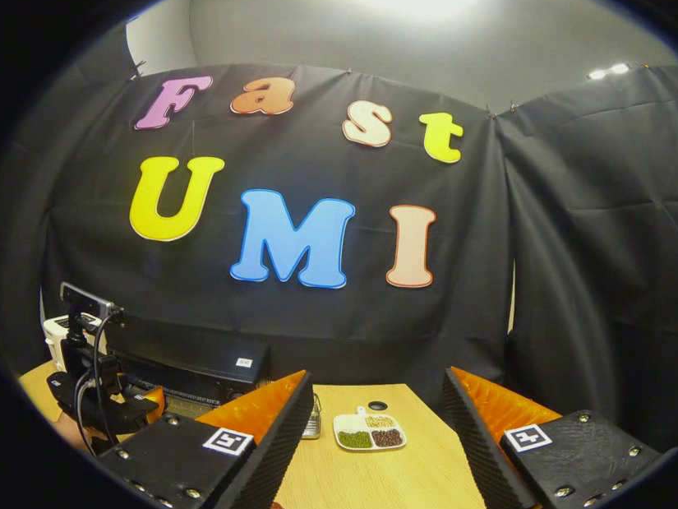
Query: Does the dish at x=369, y=432 or point x=512, y=355 sit farther from the camera?
Result: point x=512, y=355
Query: The oven at x=200, y=361 closer than point x=390, y=166? Yes or no?
Result: yes
Query: Which one is more distant from the lens: point x=336, y=179 or point x=399, y=449?
Result: point x=336, y=179
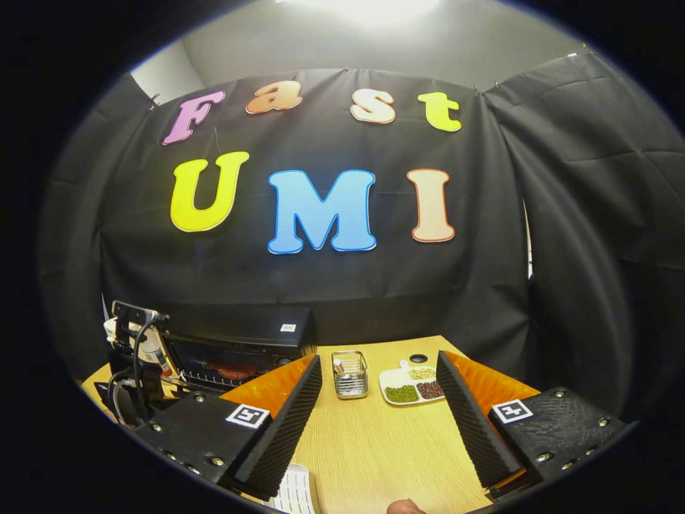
Query: Does point x=496, y=199 or the oven at x=240, y=350 sit farther from the camera?
Result: point x=496, y=199
Query: The basket at x=350, y=373 closer than point x=342, y=143? Yes or no?
Result: yes
Query: Which one is more distant from the lens: point x=369, y=399 or point x=262, y=303?
Result: point x=262, y=303
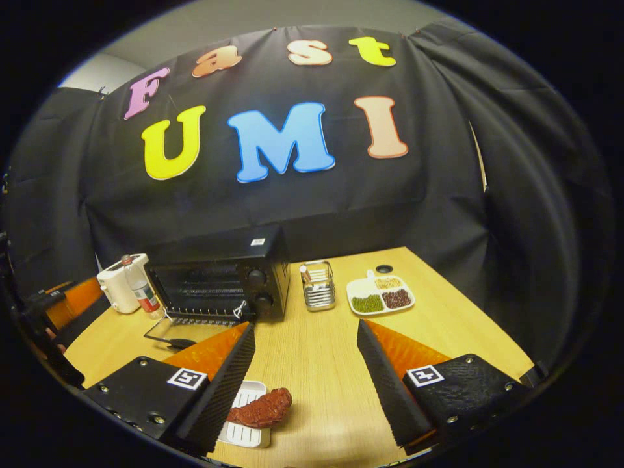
Query: Does the wooden table at x=445, y=325 or point x=435, y=128 sit farther from the camera?
Result: point x=435, y=128
Query: Point x=296, y=373 closer than point x=351, y=303? Yes or no?
Result: yes
Query: Which one is more distant from the lens: point x=259, y=361 or point x=275, y=132?
Result: point x=275, y=132
